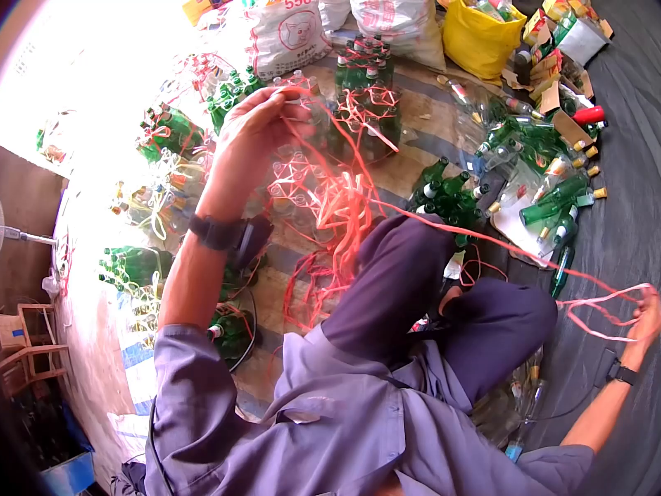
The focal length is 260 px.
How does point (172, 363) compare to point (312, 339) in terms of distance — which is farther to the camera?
point (312, 339)

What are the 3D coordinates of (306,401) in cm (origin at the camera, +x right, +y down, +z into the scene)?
(-3.4, 18.9, 27.2)

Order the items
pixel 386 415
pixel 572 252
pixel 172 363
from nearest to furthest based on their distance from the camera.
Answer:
pixel 172 363 → pixel 386 415 → pixel 572 252

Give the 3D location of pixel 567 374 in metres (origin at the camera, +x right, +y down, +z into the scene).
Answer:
(0.796, 0.445, 0.500)

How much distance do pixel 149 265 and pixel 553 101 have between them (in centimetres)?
167.6

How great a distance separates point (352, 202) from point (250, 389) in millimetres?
810

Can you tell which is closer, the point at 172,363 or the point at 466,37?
the point at 172,363

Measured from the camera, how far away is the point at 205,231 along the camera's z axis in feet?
0.887

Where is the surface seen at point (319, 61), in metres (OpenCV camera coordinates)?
(-0.077, -0.898, 0.988)

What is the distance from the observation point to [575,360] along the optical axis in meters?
0.498

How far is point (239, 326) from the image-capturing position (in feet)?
2.427

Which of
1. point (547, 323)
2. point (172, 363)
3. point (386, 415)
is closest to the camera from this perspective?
point (172, 363)

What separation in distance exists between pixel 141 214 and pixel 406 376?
3.408 feet

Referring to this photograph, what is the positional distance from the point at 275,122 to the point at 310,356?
0.381m

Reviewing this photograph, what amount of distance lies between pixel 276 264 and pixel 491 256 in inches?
30.25

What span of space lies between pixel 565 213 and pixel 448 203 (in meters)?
0.567

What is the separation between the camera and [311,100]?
710 millimetres

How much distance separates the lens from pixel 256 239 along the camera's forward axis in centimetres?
31.0

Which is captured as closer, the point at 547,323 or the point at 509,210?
the point at 547,323

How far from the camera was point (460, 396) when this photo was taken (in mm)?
378

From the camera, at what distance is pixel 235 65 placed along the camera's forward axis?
87.4 cm

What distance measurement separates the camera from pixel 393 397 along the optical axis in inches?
12.59

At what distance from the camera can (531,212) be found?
0.725 metres
